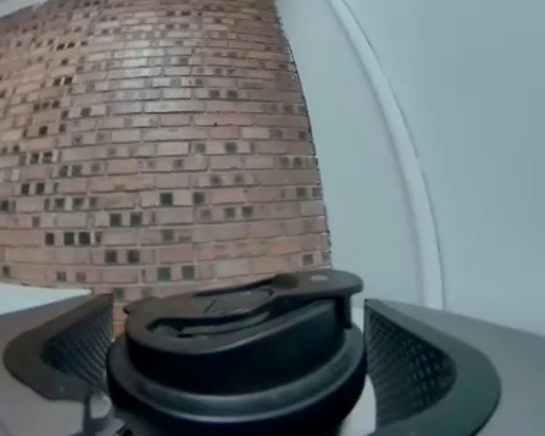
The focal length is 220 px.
<question>Estimate the camera's range to pixel column 94, row 210. In m, please. Answer in a sentence.</question>
<answer>It's roughly 0.561 m from the lens.</answer>
<question>Camera-to-pixel column 322, row 94 range? In m, please. Tell me briefly.</question>
<answer>Roughly 0.727 m.</answer>
<question>How far from the camera would you say pixel column 364, row 225 is? In m, please. Answer in a sentence.</question>
<answer>The depth is 0.625 m.</answer>
<question>distance pixel column 285, row 91 and pixel column 94, row 210
In m, please. Tell me briefly.</question>
<answer>Straight line: 0.867 m.</answer>
<question>What is the distance between pixel column 309, row 89 and pixel column 322, row 94, measured point to point? In m, please. Answer in a sentence.</question>
<answer>The distance is about 0.106 m.</answer>
<question>What distance is pixel column 360, row 157 from the camera at? In m, please. Answer in a sentence.</question>
<answer>Its depth is about 0.606 m.</answer>
<question>In three-dimensional space, how far apart are pixel column 210, row 51 and pixel column 364, row 225? In m, please. Answer in a sentence.</question>
<answer>The distance is about 0.910 m.</answer>
